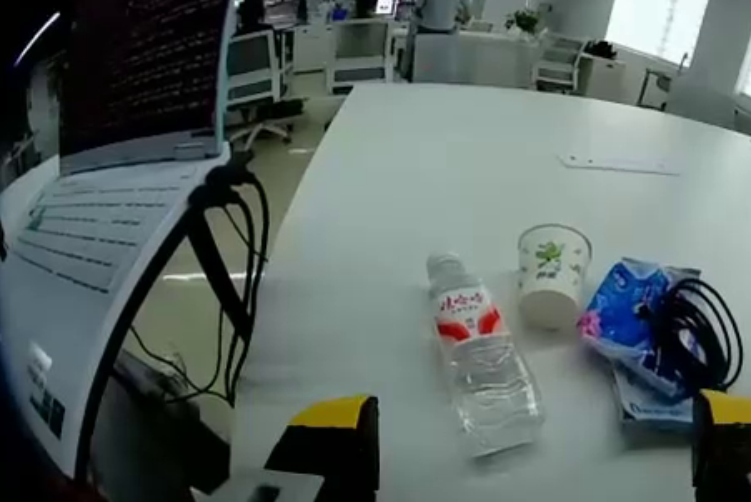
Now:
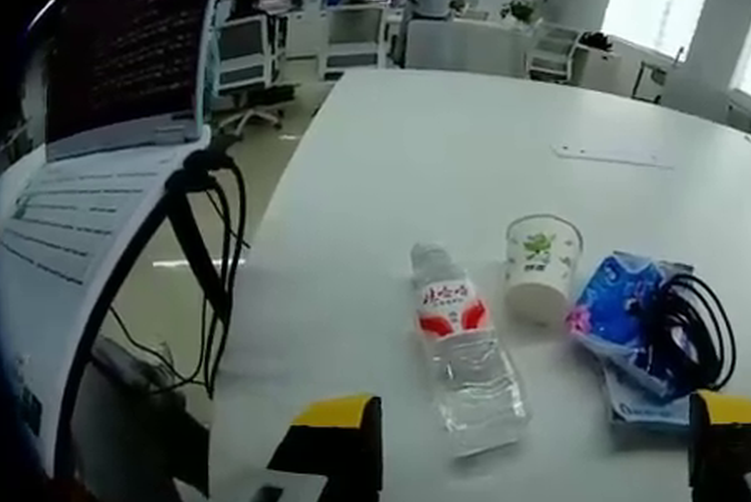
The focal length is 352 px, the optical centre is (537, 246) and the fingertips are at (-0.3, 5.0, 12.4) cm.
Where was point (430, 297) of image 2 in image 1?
[447, 305]
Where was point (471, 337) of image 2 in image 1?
[487, 341]
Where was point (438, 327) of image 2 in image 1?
[456, 333]
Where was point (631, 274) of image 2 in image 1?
[640, 280]
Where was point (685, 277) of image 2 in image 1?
[692, 281]
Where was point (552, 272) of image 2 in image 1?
[562, 279]
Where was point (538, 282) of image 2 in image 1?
[550, 289]
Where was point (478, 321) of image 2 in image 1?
[493, 326]
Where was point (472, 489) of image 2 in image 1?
[487, 488]
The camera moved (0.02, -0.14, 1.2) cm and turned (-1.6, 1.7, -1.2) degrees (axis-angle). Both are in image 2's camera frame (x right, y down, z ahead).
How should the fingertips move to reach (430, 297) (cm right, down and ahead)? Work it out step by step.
In image 1: (447, 305)
Lens distortion: small
With the camera's turn undone = (447, 305) rotated by (1.6, -1.7, 1.2) degrees = (435, 293)
Parallax in x = 435 - 430 = 5 px, too small to triangulate
Depth by eye ~ 23.1 cm
Right of the camera ~ -7.3 cm
Down from the camera ~ 3.5 cm
Offset = (right, down, depth) - fingertips = (-7.3, 3.5, 23.1) - (-0.3, 5.0, 12.4) = (-7.0, -1.5, 10.7) cm
Between the fingers? no
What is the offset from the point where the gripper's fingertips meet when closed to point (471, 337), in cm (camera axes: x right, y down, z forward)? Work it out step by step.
In image 1: (487, 341)
Lens distortion: small
With the camera's turn undone = (487, 341) rotated by (1.6, -1.7, 1.2) degrees = (475, 330)
Parallax in y = 330 - 337 = -7 px, too small to triangulate
Depth by eye ~ 21.4 cm
Right of the camera ~ -4.1 cm
Down from the camera ~ 5.7 cm
Offset = (right, down, depth) - fingertips = (-4.1, 5.7, 21.4) - (-0.3, 5.0, 12.4) = (-3.8, 0.7, 9.0) cm
Between the fingers? no
